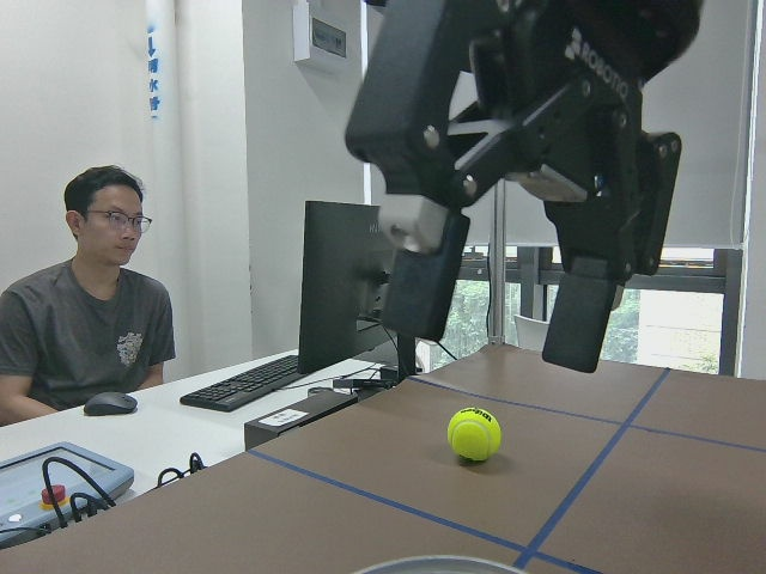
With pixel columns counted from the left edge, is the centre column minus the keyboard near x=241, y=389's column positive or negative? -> Positive.
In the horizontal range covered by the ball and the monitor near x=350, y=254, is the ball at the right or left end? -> Right.
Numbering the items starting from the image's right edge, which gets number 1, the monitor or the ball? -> The ball.
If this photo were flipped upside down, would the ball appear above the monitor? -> Yes.
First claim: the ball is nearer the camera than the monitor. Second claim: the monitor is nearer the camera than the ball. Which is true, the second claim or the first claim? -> The first claim.
